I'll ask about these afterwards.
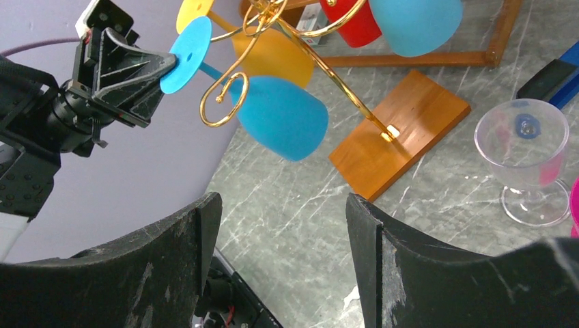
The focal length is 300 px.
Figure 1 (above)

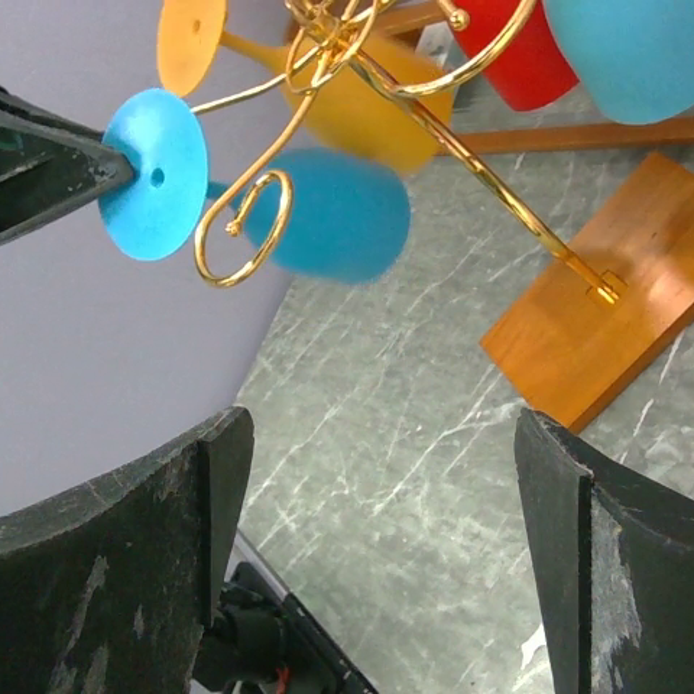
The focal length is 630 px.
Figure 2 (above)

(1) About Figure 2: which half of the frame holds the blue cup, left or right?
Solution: Right
